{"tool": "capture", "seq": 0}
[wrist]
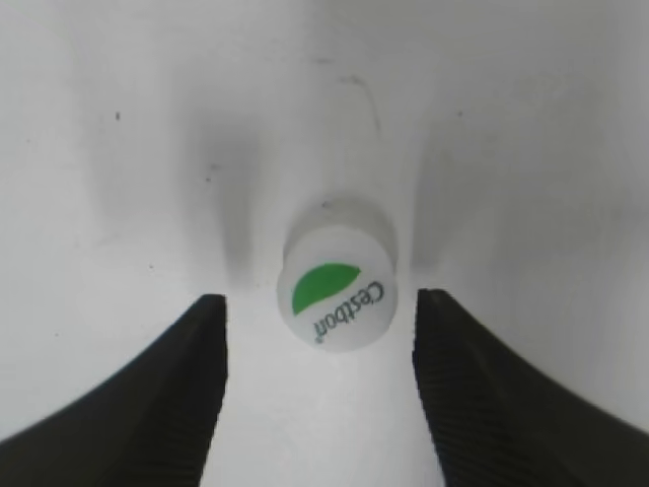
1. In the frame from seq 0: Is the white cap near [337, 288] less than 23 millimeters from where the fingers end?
yep
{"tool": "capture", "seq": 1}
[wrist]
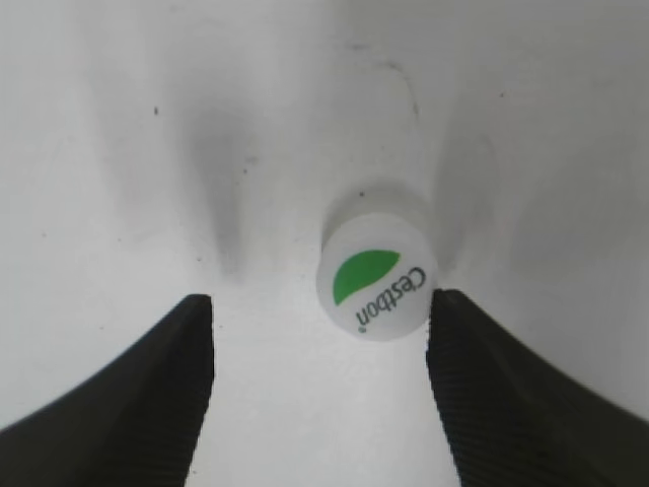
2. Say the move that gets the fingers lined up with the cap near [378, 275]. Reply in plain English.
I'd say 13 millimeters right and 14 millimeters up.
